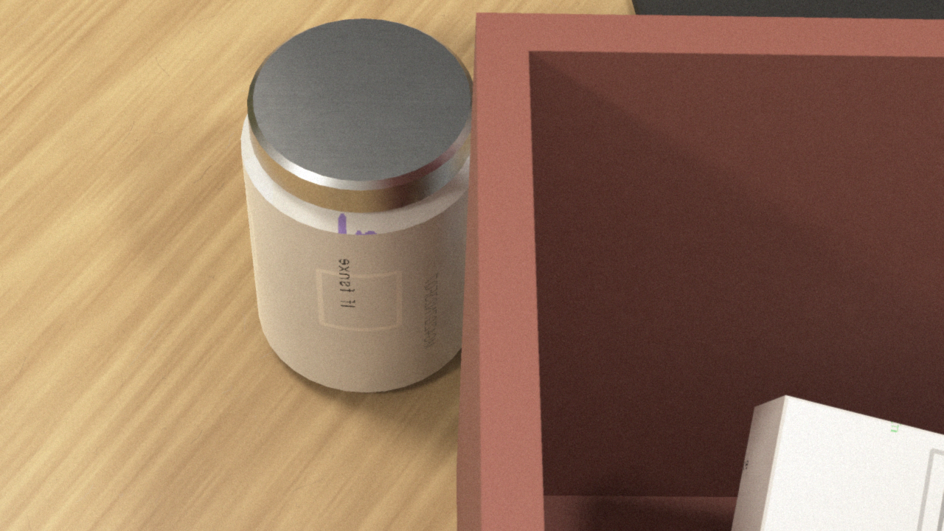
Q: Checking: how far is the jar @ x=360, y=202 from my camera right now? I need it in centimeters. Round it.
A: 58
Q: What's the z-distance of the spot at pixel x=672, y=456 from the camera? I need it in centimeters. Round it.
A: 62
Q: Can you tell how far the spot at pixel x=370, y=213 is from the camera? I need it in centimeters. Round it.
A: 59
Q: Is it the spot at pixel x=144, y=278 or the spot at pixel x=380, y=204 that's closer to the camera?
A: spot at pixel x=380, y=204
